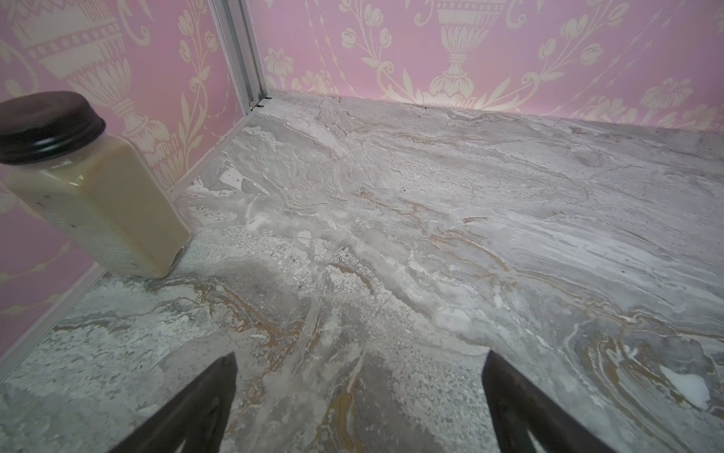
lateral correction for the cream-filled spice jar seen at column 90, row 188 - left
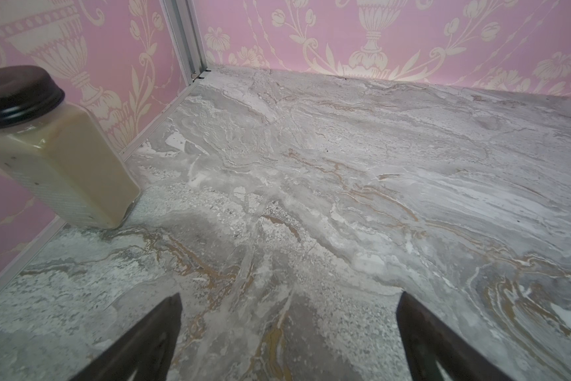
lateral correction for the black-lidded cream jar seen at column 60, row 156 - left
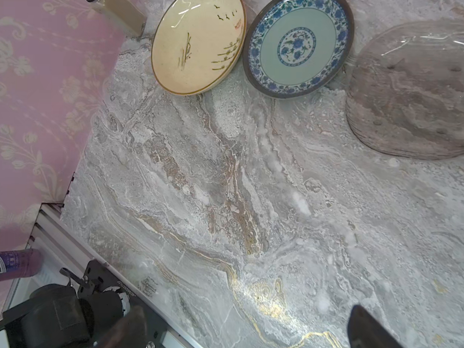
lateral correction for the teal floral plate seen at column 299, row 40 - right
